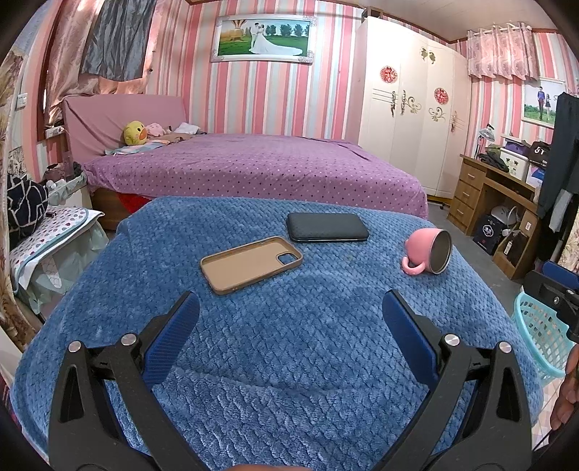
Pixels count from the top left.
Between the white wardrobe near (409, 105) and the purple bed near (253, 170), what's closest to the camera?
Looking at the white wardrobe near (409, 105) and the purple bed near (253, 170), the camera sits closer to the purple bed.
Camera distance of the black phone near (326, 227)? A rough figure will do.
The distance between the camera and the black phone near (326, 227) comes out to 41 cm.
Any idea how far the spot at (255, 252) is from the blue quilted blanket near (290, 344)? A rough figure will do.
Going straight from the spot at (255, 252) to the blue quilted blanket near (290, 344) covers 17 cm.
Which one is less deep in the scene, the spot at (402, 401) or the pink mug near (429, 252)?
The nearer to the camera, of the spot at (402, 401) and the pink mug near (429, 252), is the spot at (402, 401).
